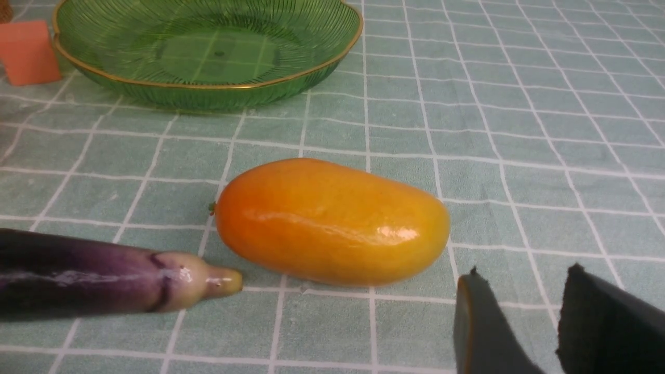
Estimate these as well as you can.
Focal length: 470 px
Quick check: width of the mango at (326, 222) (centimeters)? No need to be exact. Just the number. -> 6
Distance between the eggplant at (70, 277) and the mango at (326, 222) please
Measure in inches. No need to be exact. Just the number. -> 4
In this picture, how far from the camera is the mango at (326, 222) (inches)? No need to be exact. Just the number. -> 8
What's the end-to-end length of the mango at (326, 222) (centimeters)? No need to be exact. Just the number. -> 11
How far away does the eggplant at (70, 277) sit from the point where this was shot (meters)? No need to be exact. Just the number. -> 0.18
